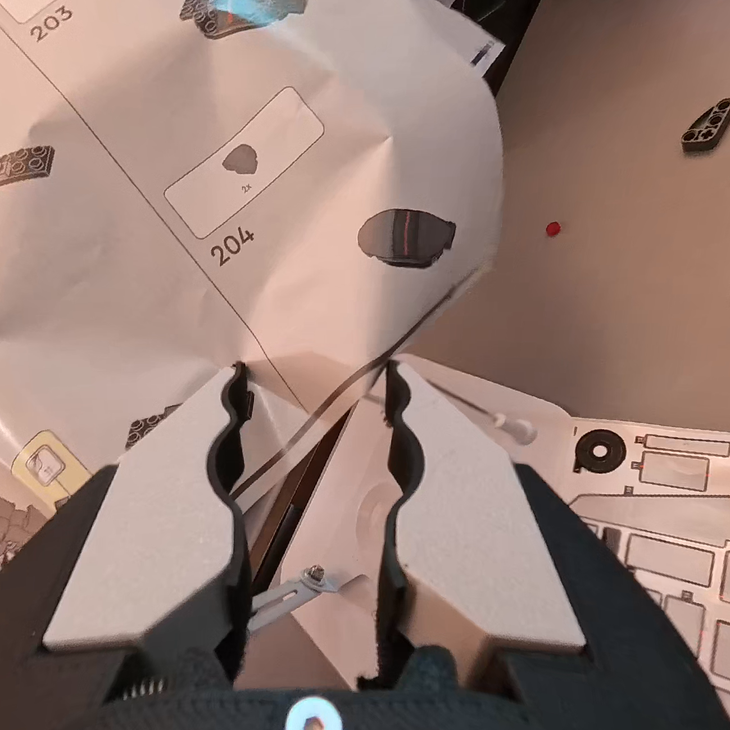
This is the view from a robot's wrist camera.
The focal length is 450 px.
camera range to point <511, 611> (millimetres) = 64
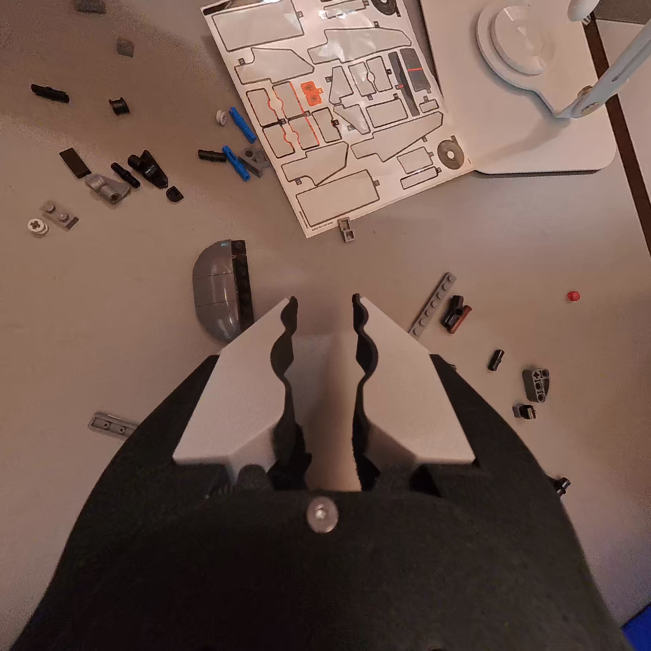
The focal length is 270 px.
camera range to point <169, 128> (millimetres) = 174
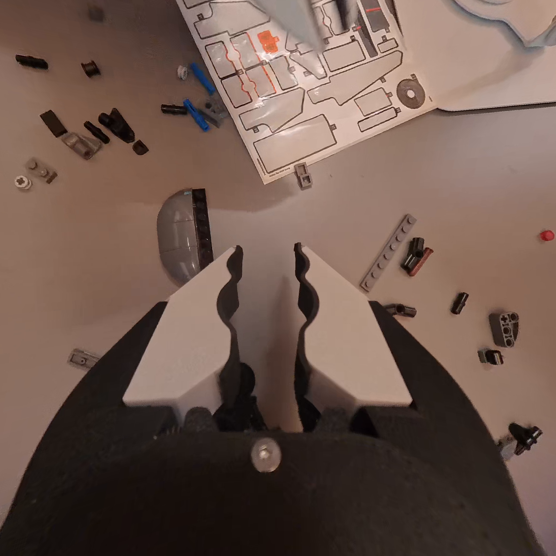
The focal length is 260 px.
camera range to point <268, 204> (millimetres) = 179
